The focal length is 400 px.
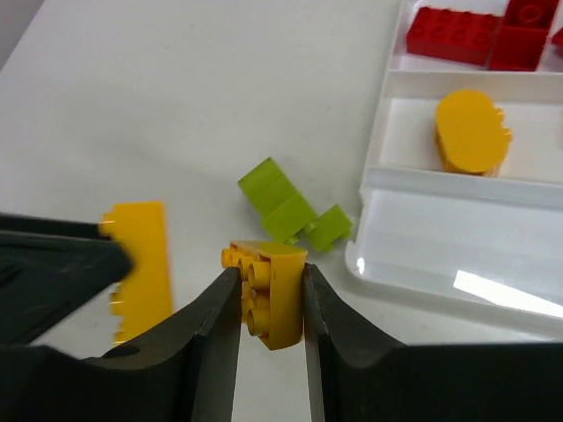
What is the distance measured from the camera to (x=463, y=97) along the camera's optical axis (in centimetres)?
27.1

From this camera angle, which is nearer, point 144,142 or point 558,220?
point 558,220

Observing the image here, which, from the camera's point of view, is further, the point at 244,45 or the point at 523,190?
the point at 244,45

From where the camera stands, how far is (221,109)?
38.0cm

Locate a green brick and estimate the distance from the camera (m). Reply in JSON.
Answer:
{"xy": [285, 205], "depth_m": 0.245}

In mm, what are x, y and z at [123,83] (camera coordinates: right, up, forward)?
(-172, 139, 436)

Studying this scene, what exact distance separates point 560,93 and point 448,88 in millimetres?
73

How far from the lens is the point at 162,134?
39.3 centimetres

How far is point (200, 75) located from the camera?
40.4cm

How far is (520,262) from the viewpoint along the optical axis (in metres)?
0.254

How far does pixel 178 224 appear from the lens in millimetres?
352

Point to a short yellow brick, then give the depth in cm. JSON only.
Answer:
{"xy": [273, 306], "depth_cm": 13.1}

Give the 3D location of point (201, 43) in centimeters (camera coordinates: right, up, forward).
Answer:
(-8.4, 17.5, 42.0)

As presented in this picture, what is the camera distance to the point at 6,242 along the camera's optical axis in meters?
0.132

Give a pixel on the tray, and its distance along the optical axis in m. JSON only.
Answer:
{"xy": [377, 150], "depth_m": 0.299}

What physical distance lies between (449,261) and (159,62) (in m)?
0.352

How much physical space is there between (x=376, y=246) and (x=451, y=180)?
0.223 ft

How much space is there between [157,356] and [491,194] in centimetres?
25.9

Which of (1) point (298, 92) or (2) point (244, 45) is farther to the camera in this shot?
(2) point (244, 45)

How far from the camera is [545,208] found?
0.852ft
